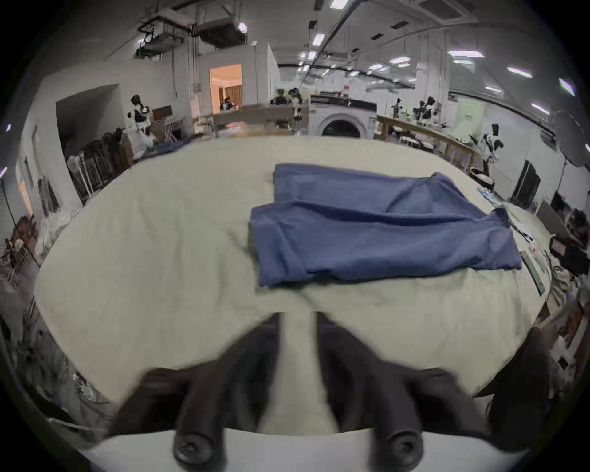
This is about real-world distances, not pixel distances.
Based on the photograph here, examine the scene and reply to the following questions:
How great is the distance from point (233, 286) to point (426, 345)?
236mm

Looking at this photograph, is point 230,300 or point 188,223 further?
point 188,223

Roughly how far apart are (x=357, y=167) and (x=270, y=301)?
479 millimetres

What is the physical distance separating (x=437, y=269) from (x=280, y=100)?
286.8 cm

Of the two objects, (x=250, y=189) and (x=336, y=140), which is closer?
(x=250, y=189)

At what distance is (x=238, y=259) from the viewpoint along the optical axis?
8.60 inches

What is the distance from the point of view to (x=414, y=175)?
501 mm

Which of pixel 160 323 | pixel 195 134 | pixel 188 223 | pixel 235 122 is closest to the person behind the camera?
pixel 160 323

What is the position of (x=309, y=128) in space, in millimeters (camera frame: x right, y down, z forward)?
(119, -884, 1259)

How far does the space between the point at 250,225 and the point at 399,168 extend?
57.7 centimetres

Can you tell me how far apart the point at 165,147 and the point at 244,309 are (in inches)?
40.04

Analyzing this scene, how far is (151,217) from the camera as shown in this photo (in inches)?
11.10

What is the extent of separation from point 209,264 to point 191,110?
6.256 metres

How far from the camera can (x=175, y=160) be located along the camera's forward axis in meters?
0.578

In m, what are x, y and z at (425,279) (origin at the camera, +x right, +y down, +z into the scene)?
(0.186, 0.062, 0.202)

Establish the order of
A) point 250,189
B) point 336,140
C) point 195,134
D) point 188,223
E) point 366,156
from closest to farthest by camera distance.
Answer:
point 188,223, point 250,189, point 366,156, point 336,140, point 195,134

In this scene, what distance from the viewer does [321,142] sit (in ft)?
2.468

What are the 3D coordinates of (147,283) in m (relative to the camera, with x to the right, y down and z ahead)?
(-0.201, 0.063, 0.177)

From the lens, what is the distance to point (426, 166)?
0.628 m

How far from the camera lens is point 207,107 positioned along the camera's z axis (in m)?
4.407

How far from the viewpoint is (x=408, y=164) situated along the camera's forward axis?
611mm

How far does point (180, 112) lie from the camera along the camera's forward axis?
3.781 meters

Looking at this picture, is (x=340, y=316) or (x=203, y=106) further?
(x=203, y=106)
